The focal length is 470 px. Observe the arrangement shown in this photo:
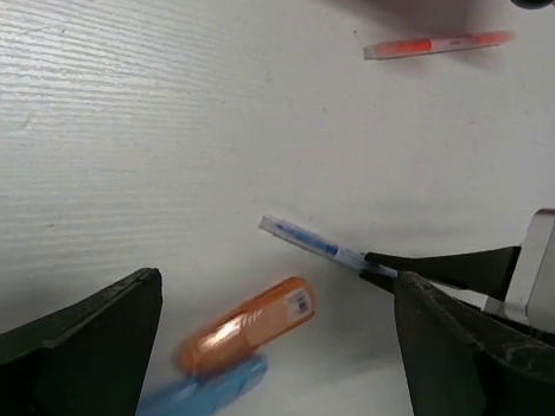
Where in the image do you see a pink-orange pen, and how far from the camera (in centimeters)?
[438, 45], 32.1 centimeters

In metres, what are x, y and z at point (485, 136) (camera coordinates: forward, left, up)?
(0.368, -0.166, 0.057)

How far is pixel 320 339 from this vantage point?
0.296 meters

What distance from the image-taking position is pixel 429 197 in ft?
1.113

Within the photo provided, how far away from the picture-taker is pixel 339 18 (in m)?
0.283

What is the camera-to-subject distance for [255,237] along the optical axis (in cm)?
26.4

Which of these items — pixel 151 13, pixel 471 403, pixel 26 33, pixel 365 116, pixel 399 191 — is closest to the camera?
pixel 471 403

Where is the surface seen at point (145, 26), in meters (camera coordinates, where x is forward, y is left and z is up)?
(0.224, 0.062, 0.085)

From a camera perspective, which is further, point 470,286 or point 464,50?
point 464,50

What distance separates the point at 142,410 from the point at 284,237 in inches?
4.72

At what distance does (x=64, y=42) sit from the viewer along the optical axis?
0.678 feet

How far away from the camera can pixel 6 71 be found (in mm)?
196

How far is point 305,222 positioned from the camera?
0.925ft

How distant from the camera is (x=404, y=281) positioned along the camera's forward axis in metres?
0.134

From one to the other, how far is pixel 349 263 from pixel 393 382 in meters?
0.107

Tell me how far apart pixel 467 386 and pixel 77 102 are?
0.195 m

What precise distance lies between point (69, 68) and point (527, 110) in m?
0.359

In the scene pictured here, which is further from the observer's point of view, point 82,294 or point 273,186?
point 273,186
